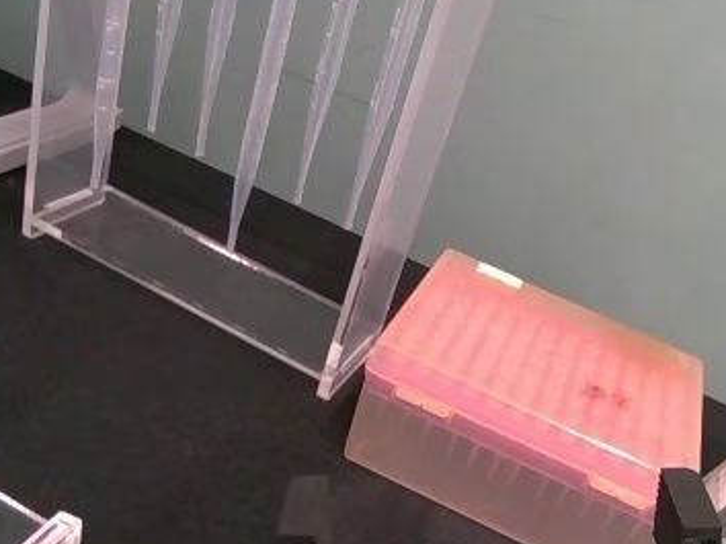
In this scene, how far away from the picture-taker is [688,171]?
0.648 m

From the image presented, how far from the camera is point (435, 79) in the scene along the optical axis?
0.912 feet

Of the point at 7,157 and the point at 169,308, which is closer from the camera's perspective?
the point at 169,308

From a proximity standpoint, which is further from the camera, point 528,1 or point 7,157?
point 528,1

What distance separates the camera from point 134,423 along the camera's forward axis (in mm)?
301

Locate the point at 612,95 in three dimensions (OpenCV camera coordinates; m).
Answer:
(0.205, -0.145, 0.645)

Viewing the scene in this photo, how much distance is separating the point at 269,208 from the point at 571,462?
9.08 inches

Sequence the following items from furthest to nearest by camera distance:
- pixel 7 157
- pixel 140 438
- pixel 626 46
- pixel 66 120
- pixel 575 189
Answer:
pixel 575 189
pixel 626 46
pixel 7 157
pixel 66 120
pixel 140 438

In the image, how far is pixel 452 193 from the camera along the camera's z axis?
74.0cm

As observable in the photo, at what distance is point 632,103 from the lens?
64.1 centimetres

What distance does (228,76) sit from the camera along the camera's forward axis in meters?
0.787

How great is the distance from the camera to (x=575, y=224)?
2.324 ft

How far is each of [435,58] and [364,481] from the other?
155 millimetres

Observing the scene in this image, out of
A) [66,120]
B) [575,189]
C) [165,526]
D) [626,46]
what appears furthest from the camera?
[575,189]

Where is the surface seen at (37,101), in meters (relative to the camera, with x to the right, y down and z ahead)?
(-0.130, -0.069, 0.333)

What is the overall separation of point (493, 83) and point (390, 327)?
0.436 metres

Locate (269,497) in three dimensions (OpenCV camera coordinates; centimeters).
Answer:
(-3.2, 7.8, 28.9)

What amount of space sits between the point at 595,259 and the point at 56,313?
0.505 metres

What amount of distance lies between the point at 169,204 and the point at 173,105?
442 millimetres

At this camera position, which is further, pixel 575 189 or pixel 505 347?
pixel 575 189

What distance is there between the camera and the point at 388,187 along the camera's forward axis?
0.973 ft

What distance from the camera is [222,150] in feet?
2.713

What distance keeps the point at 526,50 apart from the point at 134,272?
1.372ft
